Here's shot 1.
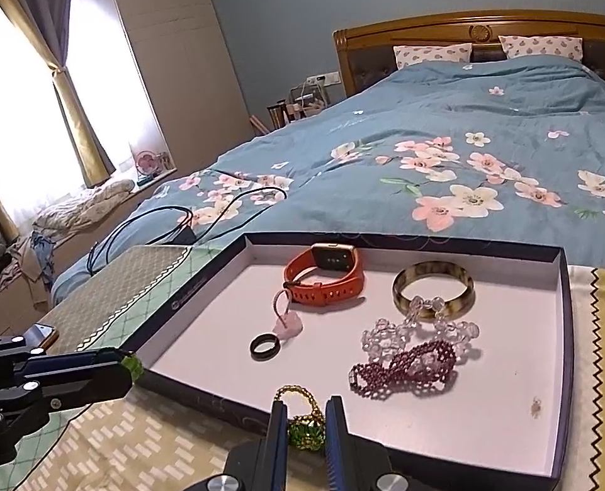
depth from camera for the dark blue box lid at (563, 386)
0.156 meters
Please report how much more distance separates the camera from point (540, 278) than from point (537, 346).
0.046 meters
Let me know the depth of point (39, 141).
2.057 meters
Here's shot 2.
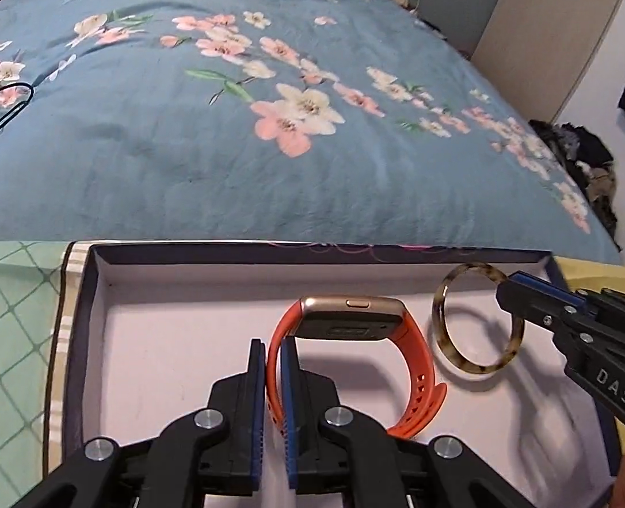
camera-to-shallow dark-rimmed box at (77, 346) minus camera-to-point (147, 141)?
-0.189 meters
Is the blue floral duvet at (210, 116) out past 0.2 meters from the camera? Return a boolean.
true
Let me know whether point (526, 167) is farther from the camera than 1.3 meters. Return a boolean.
false
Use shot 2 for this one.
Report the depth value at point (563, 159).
1.244 meters
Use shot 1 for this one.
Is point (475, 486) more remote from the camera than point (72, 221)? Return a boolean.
false
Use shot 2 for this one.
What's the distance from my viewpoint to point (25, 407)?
0.105 meters
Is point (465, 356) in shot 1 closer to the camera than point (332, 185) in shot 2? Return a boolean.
true
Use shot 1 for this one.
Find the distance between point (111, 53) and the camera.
2.222 meters
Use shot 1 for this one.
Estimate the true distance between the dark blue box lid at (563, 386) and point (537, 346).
0.053 meters
